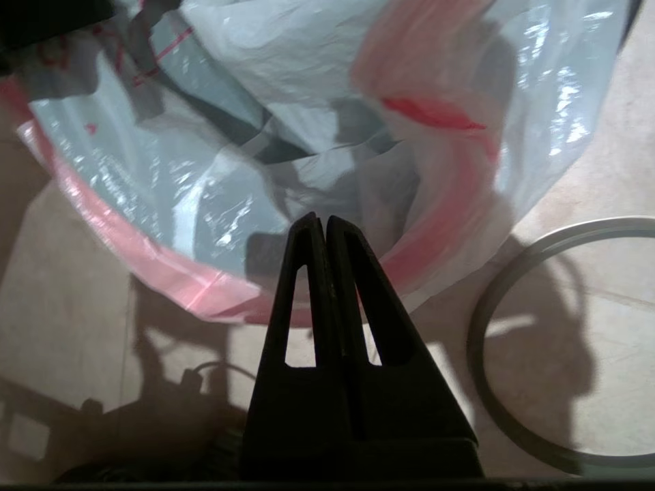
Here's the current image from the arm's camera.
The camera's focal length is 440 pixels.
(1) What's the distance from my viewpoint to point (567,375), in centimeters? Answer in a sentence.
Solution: Along the camera's viewing axis, point (567,375) is 44.4 centimeters out.
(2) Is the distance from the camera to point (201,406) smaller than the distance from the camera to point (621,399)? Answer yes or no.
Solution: no
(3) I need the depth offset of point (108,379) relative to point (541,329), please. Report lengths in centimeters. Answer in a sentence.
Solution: In this image, point (108,379) is behind point (541,329) by roughly 13.2 centimeters.
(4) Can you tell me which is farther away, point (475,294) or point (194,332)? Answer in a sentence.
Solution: Of point (475,294) and point (194,332), the one farther from the camera is point (194,332).
